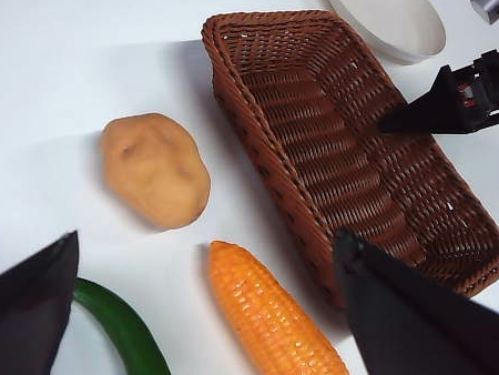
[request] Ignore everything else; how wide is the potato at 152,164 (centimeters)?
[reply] ~8.9 cm
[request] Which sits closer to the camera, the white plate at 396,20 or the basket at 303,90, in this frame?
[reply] The basket
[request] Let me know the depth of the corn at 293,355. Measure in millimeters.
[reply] ~309 mm
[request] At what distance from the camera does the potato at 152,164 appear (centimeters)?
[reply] ~33.1 cm
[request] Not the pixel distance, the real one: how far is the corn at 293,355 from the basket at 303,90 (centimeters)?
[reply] ~27.8 cm
